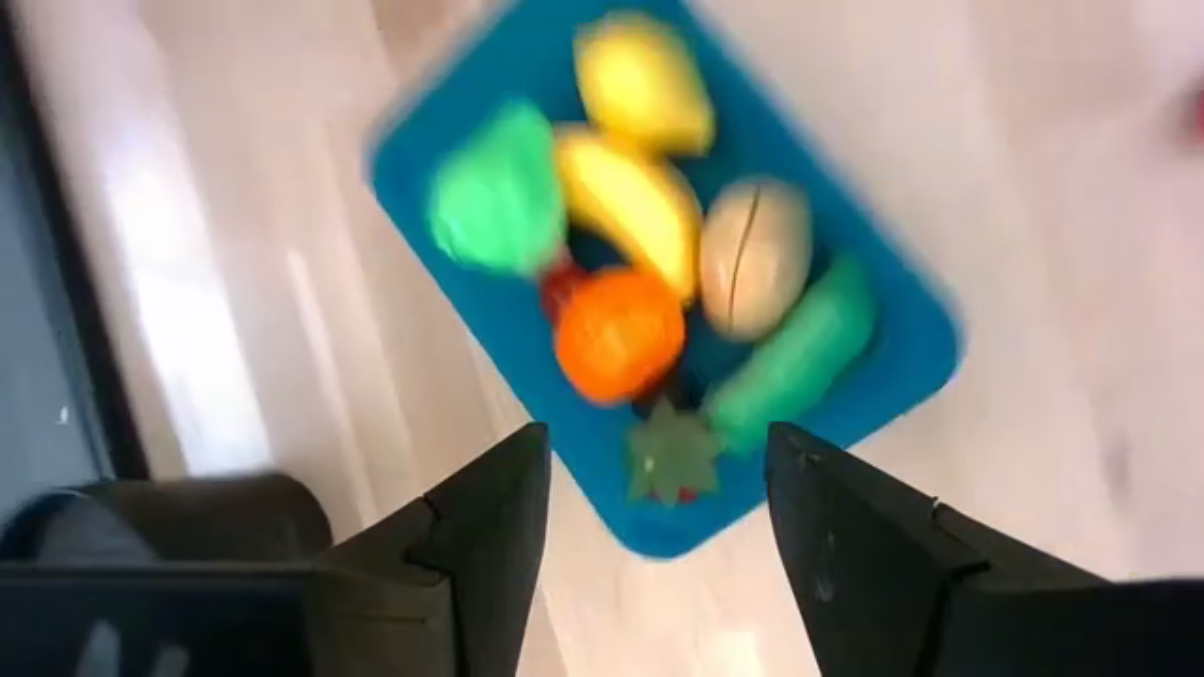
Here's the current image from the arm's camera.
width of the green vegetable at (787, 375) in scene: 2.6 cm
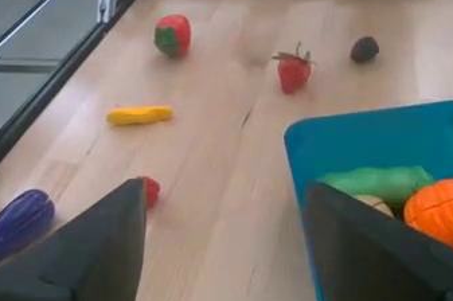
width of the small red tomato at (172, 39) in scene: 4.1 cm
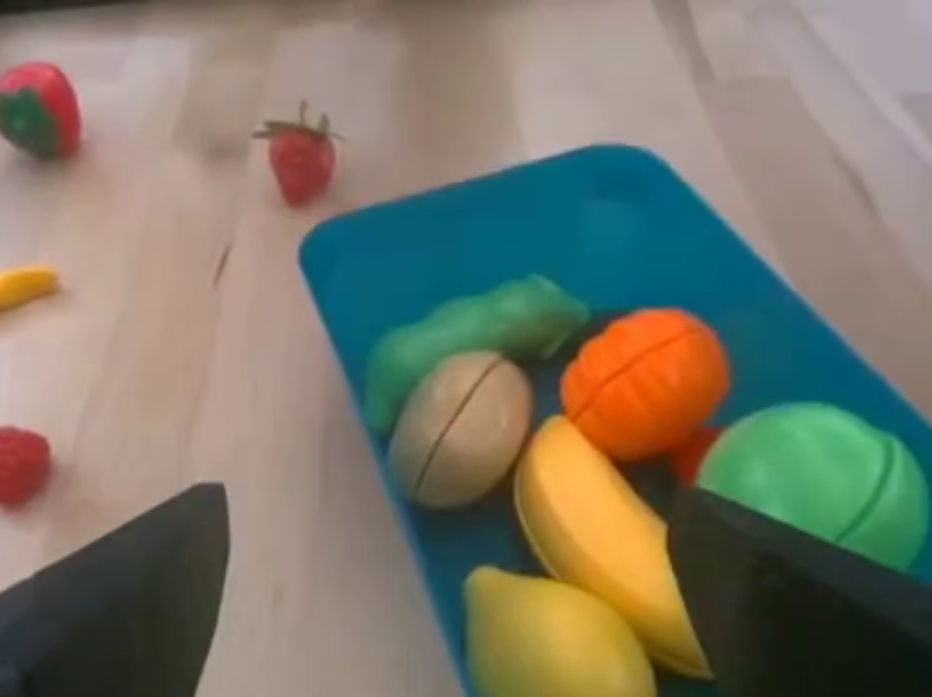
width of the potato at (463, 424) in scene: 3.6 cm
